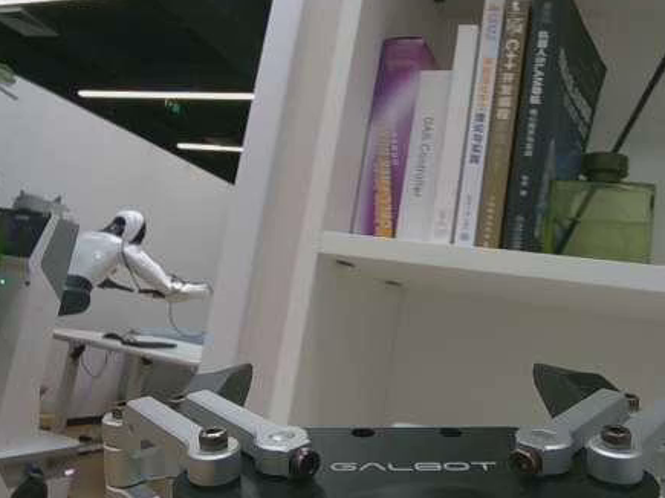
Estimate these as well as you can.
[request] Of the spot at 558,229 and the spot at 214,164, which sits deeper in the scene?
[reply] spot at 214,164
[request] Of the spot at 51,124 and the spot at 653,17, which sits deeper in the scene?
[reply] spot at 51,124
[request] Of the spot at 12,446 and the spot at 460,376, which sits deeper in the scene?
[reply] spot at 12,446
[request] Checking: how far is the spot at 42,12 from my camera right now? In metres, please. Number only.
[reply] 6.01
